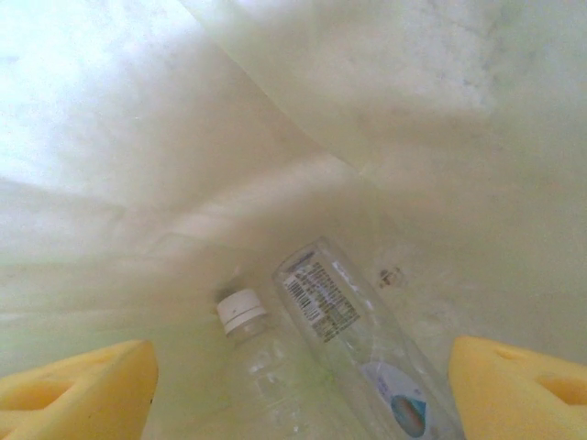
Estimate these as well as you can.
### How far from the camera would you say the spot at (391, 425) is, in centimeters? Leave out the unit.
24.9

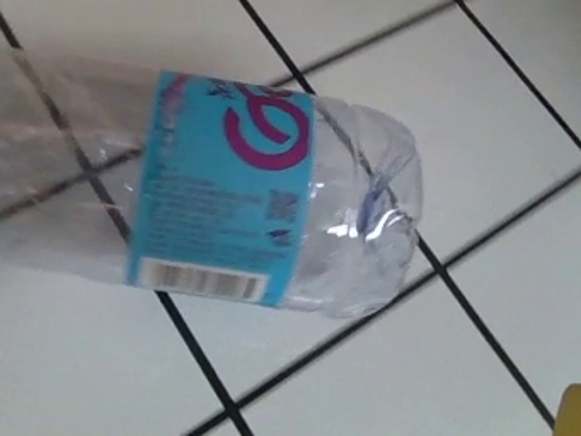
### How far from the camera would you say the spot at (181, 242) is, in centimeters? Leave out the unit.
19.1

